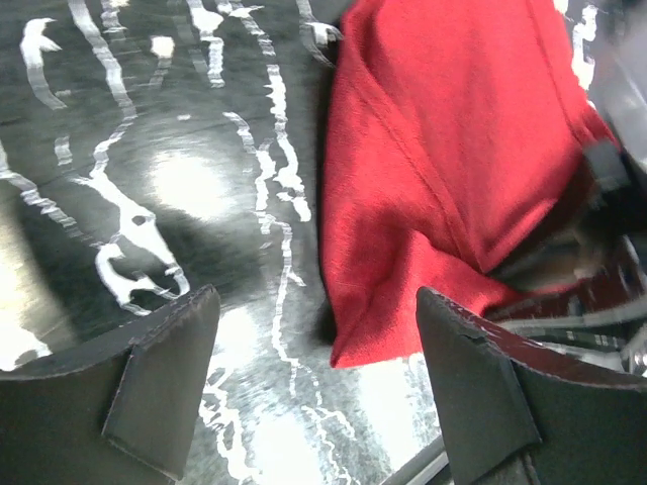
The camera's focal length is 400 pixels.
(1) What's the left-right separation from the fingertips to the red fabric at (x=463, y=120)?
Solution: right 79 millimeters
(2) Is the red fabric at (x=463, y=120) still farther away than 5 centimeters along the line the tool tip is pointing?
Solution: yes
